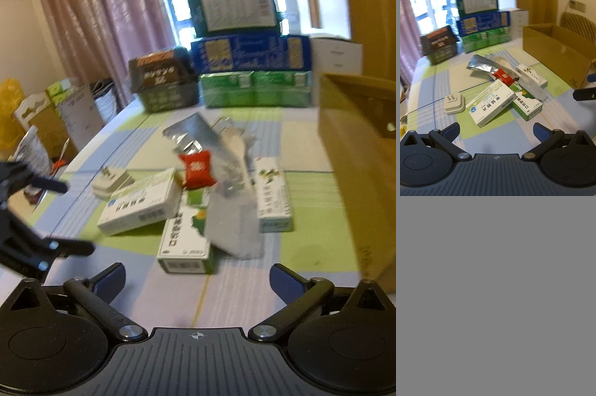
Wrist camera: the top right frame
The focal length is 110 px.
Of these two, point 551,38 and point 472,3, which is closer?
point 551,38

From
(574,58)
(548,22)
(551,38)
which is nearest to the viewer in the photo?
(574,58)

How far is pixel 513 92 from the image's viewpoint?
279 millimetres

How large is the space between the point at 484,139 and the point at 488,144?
0.017 m

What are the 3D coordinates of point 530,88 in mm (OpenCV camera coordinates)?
(97, -28, 326)

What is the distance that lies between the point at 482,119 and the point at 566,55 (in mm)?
326

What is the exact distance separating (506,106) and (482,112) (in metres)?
0.063

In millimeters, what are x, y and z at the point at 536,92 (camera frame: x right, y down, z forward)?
(114, -17, 321)

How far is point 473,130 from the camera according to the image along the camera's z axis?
0.927 ft

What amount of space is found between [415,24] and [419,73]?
3.473ft

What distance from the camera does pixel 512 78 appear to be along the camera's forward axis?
0.380 metres

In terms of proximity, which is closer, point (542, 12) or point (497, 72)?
point (497, 72)

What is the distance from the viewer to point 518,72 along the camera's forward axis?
38.8 centimetres

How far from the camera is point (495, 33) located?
0.519 m

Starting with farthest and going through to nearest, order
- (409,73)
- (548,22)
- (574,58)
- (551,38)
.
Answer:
(409,73) → (548,22) → (551,38) → (574,58)

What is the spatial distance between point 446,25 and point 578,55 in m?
0.558

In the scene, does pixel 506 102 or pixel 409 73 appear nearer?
pixel 506 102

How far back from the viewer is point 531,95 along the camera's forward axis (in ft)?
0.984

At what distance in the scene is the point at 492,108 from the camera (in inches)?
10.82

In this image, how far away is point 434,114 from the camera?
0.323 metres

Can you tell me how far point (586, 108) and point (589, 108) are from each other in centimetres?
1.7

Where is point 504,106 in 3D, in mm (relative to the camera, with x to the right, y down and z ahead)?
(16, 21, 286)

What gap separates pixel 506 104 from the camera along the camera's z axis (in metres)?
0.288
